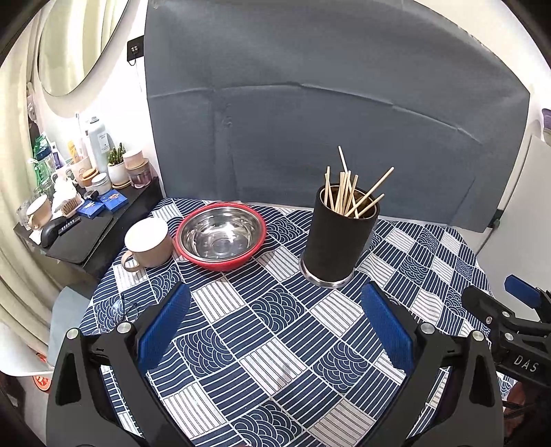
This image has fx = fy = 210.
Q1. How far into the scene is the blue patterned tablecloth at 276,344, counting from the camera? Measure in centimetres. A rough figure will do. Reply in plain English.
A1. 29 cm.

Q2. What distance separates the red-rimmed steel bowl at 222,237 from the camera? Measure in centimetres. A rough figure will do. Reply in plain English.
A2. It's roughly 45 cm from the lens.

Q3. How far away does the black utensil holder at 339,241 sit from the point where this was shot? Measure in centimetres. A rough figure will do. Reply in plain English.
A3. 32 cm or so.

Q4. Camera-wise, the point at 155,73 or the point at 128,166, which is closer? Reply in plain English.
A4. It's the point at 155,73.

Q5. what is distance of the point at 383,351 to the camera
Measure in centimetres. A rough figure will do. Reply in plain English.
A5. 28 cm from the camera.

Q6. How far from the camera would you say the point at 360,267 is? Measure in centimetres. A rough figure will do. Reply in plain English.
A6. It's about 42 cm away.

